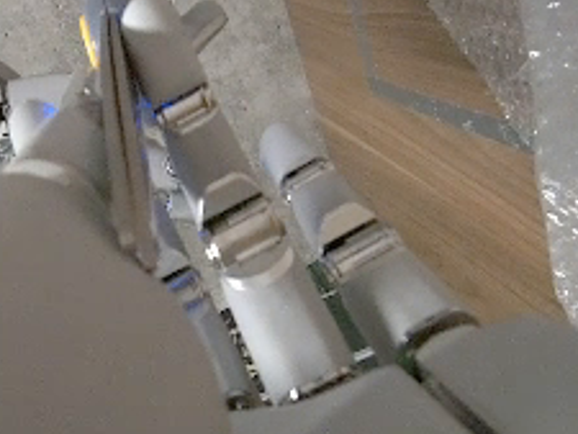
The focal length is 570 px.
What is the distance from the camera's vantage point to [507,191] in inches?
18.07

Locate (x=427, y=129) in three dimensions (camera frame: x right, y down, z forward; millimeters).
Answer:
(110, -66, 537)

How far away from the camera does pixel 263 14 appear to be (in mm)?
778

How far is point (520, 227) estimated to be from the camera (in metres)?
0.464

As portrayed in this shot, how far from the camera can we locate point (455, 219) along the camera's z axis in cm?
55.9

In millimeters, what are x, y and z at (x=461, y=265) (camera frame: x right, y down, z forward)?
(152, 44, 585)

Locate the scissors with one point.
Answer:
[104, 47]

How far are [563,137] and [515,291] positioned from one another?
25.9 cm

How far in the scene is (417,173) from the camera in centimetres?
59.3

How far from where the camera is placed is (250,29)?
0.779m

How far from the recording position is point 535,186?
42.8cm

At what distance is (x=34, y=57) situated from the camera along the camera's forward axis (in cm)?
70.6
